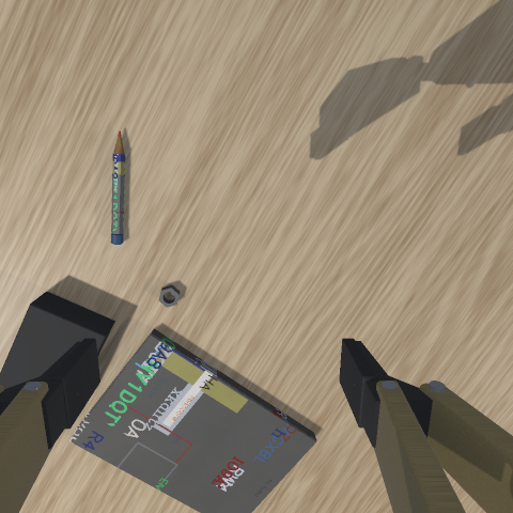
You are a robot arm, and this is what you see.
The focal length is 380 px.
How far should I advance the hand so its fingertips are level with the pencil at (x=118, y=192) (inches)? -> 6.4
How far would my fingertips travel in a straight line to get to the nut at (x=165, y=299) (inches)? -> 7.3
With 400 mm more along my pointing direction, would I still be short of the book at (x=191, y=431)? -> no
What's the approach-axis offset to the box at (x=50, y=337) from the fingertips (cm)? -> 13.8
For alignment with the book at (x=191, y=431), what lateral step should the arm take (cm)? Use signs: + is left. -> +3.9
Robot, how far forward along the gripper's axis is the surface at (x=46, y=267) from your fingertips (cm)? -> 16.8
